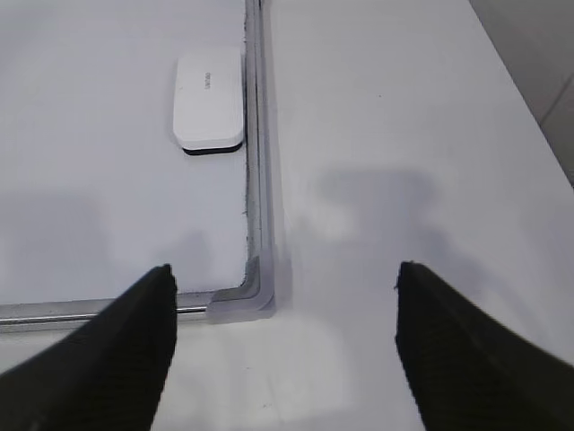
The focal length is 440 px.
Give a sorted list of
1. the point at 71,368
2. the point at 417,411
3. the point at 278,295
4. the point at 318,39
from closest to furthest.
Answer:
1. the point at 71,368
2. the point at 417,411
3. the point at 278,295
4. the point at 318,39

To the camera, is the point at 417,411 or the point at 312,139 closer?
the point at 417,411

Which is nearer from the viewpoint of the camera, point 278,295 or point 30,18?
point 278,295

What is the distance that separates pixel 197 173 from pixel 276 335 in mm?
159

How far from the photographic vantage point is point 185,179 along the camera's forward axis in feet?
1.26

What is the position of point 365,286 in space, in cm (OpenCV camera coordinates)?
(5.7, 6.5, 32.9)

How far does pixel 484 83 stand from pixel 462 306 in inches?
16.96

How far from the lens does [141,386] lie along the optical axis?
9.5 centimetres

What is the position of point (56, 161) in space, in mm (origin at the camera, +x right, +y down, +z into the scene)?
(-208, -34, 397)

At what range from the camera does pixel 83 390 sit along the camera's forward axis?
0.226 ft

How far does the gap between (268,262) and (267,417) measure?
10.2cm

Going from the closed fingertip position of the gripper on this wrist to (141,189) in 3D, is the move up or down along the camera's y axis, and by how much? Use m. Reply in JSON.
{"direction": "up", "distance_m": 0.034}

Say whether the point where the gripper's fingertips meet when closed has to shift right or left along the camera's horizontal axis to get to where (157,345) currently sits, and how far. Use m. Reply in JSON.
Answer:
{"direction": "left", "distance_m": 0.030}

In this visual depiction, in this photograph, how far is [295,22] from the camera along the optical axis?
1.730 feet

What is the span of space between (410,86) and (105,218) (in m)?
0.32

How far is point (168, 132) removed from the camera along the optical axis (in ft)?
1.37

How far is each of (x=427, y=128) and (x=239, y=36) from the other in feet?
0.78

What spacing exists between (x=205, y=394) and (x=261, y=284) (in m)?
0.08

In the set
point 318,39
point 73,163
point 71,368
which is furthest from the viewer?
point 318,39

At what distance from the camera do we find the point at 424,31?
517 mm

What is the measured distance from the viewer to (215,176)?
1.265 ft

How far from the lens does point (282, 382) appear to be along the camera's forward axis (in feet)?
0.95

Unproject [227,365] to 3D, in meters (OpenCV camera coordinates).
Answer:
(-0.041, 0.111, 0.296)

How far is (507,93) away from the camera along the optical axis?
0.46 metres

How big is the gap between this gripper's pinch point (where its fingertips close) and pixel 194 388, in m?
0.20

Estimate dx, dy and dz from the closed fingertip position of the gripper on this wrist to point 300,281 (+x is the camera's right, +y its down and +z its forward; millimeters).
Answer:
(9, 37, 210)
